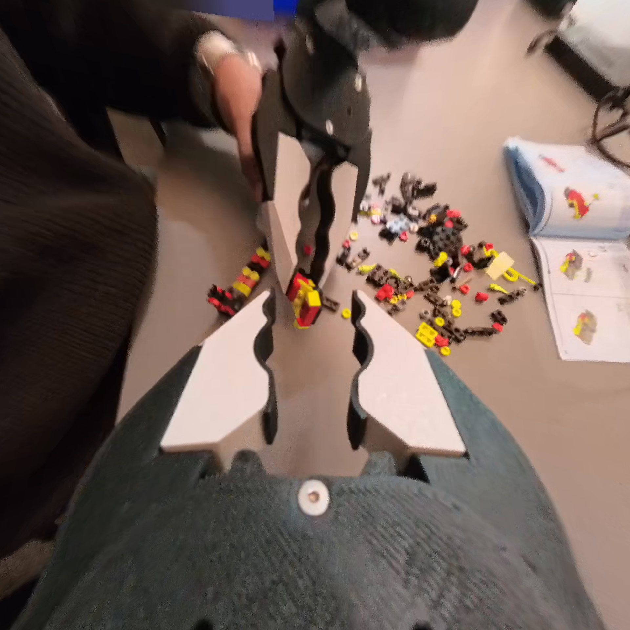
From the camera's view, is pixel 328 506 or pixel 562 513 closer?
pixel 328 506

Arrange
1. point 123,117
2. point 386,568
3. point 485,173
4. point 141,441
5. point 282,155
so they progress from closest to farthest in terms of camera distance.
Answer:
point 386,568, point 141,441, point 282,155, point 485,173, point 123,117

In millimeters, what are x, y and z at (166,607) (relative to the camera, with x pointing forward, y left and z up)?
(38, 21, -42)

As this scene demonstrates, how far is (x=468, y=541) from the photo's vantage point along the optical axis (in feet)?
0.146

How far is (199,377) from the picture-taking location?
0.080 metres

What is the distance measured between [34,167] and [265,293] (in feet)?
0.658

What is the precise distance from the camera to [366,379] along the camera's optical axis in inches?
3.15

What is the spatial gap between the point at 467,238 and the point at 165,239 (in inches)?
12.21

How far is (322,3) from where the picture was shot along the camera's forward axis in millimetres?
147

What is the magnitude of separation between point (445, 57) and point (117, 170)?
452 mm

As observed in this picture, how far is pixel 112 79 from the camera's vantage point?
0.250 meters

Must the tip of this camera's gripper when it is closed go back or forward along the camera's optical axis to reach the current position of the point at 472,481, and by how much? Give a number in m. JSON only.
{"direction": "back", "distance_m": 0.097}

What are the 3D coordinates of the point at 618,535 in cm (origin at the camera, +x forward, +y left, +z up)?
(19.8, -22.7, -16.5)

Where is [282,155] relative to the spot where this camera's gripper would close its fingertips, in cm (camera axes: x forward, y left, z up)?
(1.4, 2.0, 8.6)

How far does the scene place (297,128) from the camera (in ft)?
0.568

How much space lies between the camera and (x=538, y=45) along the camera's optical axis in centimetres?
39.4

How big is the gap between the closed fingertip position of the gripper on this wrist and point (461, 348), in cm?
16.6

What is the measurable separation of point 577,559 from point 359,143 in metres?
0.343

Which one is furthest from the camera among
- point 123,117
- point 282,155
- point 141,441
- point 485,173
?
point 123,117

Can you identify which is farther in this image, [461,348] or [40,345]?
[461,348]

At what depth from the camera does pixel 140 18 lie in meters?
0.218

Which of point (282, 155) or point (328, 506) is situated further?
point (282, 155)

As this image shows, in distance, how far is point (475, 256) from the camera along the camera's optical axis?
26.6 centimetres

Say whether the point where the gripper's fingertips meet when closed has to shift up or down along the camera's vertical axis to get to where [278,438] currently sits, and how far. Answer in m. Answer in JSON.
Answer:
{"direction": "down", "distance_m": 0.113}

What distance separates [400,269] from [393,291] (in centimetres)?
2.7

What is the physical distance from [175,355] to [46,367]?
3.07 inches

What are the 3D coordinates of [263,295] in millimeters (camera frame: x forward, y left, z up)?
(123, 24, 9)
